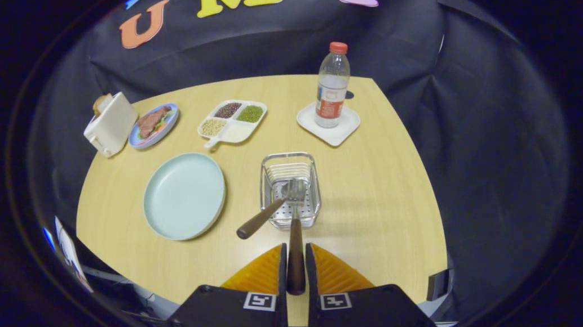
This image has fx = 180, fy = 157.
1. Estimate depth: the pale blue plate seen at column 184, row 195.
32.1 cm.
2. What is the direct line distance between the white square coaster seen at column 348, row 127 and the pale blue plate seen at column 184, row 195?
39.9 cm.
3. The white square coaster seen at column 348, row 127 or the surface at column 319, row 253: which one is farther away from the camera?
The white square coaster seen at column 348, row 127.
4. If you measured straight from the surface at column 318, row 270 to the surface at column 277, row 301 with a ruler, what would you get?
4.2 cm.
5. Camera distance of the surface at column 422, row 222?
25.9 cm.
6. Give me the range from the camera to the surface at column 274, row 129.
42.4 cm.
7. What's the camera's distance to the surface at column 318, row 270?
9.2 cm.
